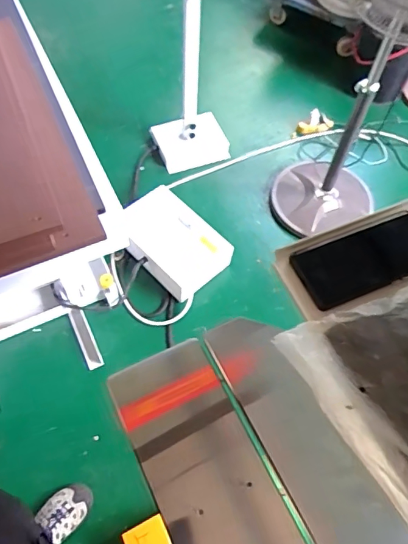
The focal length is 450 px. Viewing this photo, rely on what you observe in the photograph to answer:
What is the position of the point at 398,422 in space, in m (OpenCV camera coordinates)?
(0.177, 0.137, 0.416)

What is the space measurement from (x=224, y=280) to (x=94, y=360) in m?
0.628

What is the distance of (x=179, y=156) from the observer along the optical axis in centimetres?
213.2

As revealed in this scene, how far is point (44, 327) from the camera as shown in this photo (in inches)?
65.36

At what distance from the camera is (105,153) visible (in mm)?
2059

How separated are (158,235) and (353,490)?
1.328m

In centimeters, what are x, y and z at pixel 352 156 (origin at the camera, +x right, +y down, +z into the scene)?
(66.0, -51.7, 203.5)

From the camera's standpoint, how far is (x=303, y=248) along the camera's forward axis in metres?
0.531

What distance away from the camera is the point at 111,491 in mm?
1476

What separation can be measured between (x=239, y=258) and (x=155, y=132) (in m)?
0.783

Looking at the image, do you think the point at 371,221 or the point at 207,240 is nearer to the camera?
the point at 371,221

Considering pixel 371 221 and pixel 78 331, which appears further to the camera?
pixel 78 331

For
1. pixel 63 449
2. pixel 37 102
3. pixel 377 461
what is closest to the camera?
pixel 377 461

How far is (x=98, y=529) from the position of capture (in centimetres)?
141.4

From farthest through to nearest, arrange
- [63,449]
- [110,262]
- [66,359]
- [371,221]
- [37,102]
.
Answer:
[110,262]
[66,359]
[63,449]
[37,102]
[371,221]

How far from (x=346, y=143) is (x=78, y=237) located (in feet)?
4.333

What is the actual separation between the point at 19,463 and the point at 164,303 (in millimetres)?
724

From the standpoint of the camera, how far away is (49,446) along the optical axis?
4.873ft

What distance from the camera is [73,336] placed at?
1667 millimetres

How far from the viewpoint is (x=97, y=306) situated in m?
1.689

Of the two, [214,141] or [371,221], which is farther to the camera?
[214,141]

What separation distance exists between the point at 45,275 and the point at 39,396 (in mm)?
433

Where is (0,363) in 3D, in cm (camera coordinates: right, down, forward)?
(-73.6, 33.0, 160.6)
